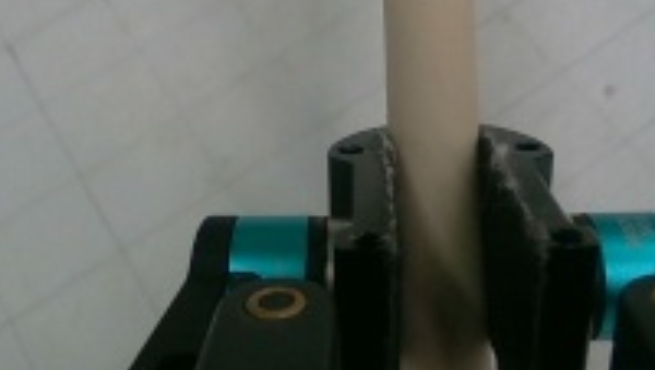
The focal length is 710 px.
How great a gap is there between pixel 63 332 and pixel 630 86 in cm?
12.3

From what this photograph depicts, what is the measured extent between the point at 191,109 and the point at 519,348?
0.096 meters

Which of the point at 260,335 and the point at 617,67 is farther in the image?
the point at 617,67

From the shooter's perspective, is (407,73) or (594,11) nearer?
(407,73)

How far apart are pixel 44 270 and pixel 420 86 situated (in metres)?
0.088

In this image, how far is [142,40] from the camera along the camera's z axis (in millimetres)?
161

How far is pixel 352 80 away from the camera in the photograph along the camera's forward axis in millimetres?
152

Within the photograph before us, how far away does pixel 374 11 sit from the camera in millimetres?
158

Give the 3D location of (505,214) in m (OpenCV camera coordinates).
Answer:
(0.021, 0.003, 0.083)

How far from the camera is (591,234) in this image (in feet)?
0.237

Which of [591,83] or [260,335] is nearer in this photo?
[260,335]

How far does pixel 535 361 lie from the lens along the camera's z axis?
0.074m

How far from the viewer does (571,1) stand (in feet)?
0.507

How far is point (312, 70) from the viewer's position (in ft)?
0.504

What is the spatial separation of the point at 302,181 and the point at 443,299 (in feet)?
0.186

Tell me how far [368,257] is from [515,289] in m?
0.019

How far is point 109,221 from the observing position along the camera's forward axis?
14.5 centimetres

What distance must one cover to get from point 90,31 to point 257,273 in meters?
0.105

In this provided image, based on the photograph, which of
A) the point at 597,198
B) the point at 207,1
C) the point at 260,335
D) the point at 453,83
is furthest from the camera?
the point at 207,1

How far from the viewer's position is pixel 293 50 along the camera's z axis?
0.156 m

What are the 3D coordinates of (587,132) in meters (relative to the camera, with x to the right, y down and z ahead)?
(0.053, -0.011, 0.143)

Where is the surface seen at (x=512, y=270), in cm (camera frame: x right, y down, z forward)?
(2.1, 1.0, 8.1)

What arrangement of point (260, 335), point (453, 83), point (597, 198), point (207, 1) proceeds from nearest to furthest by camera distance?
point (260, 335) → point (453, 83) → point (597, 198) → point (207, 1)
